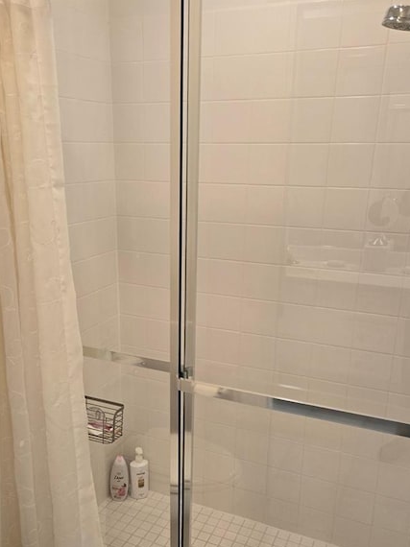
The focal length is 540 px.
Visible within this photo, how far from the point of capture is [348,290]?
182cm

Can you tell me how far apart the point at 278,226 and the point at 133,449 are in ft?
3.43

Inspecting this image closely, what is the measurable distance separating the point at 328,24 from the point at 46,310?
119cm

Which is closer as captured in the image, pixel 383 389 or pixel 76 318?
pixel 76 318

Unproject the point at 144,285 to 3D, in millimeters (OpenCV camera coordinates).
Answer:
(-231, 47, 2042)

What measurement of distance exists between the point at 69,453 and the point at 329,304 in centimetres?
98

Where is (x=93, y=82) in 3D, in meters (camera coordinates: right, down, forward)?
(-0.39, -0.66, 1.91)

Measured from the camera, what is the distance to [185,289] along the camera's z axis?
1455 mm

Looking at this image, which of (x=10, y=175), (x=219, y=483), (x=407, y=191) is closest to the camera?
(x=10, y=175)

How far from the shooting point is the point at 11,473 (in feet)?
5.21

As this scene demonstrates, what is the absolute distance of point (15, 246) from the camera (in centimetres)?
141

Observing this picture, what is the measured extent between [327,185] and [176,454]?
0.98m

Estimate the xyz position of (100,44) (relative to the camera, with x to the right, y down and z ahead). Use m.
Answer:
(-0.36, -0.79, 1.91)

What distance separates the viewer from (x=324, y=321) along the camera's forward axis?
6.17ft

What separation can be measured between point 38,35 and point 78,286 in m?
0.83

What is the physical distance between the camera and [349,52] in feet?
5.57

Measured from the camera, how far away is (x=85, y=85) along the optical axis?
74.0 inches

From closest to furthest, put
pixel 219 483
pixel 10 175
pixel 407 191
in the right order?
1. pixel 10 175
2. pixel 407 191
3. pixel 219 483

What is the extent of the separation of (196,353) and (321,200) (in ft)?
2.13

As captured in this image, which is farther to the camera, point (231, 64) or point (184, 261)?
point (231, 64)

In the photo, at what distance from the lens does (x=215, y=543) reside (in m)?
1.95

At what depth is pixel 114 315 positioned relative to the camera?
1.99m
